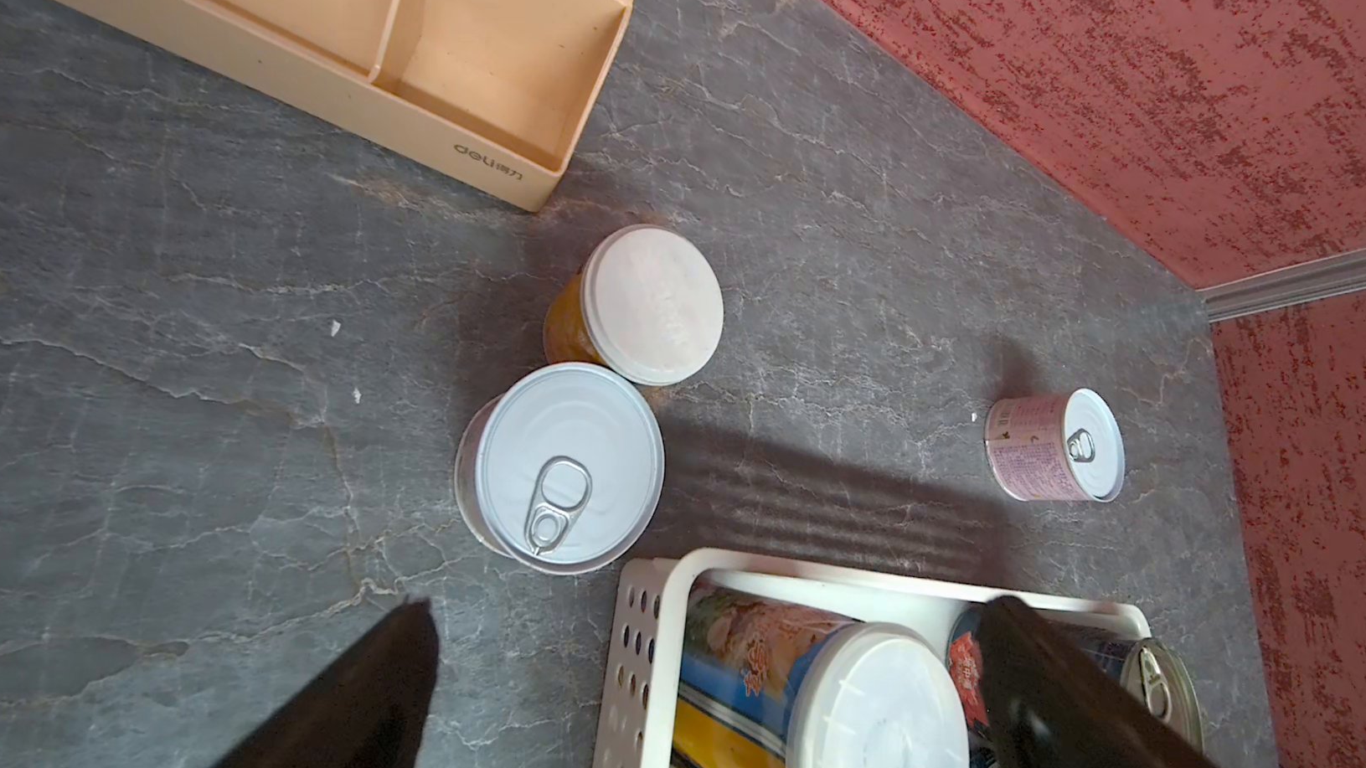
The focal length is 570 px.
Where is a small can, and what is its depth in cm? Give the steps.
Position in the image: (1056, 449)
Edge pixels: (986, 445), (1122, 445)
Size in the image = 1122 − 986 = 136 px
True size ≈ 9.8 cm
Distance = focal length × true size ÷ size in the image = 570 × 9.8 ÷ 136 = 41.1 cm
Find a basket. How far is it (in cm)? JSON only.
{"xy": [659, 634], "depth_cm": 20.1}
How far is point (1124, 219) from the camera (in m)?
0.684
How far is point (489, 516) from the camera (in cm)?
20.3
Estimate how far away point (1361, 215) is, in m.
0.609
